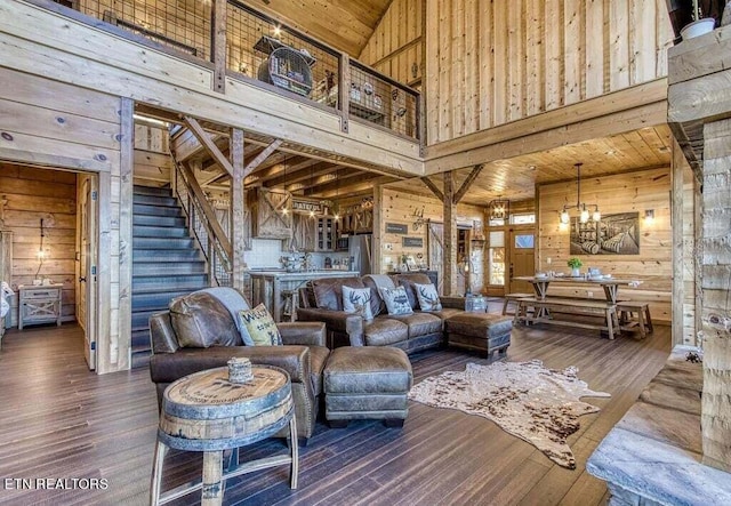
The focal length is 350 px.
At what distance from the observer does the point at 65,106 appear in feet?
11.6

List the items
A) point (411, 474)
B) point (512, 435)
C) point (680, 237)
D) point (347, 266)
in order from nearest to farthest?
point (411, 474)
point (512, 435)
point (680, 237)
point (347, 266)

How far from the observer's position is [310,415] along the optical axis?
7.77ft

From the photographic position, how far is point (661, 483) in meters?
1.13

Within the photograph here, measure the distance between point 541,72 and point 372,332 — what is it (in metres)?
4.66

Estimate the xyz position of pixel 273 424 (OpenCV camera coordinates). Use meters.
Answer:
(-0.41, 0.77, 1.59)

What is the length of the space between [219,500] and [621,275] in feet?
27.1

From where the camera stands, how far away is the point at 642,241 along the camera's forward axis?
7.02m

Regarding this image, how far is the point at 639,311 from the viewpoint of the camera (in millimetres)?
5699

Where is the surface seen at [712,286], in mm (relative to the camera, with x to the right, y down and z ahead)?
(1114, 106, 1135)

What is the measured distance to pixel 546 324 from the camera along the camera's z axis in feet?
21.5

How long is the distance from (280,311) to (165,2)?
6.52 metres

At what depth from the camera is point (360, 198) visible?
9.45 m

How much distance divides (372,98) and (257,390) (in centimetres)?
717

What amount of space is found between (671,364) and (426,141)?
5583 millimetres

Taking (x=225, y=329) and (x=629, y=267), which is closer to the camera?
(x=225, y=329)

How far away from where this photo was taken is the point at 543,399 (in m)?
3.12

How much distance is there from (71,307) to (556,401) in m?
7.95

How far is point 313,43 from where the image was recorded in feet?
17.0

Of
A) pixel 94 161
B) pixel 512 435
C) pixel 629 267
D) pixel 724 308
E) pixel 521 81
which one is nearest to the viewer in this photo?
pixel 724 308

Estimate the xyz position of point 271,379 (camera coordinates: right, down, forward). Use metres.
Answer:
(-0.48, 0.64, 1.80)

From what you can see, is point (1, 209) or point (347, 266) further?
point (347, 266)

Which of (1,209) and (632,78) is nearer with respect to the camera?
(632,78)
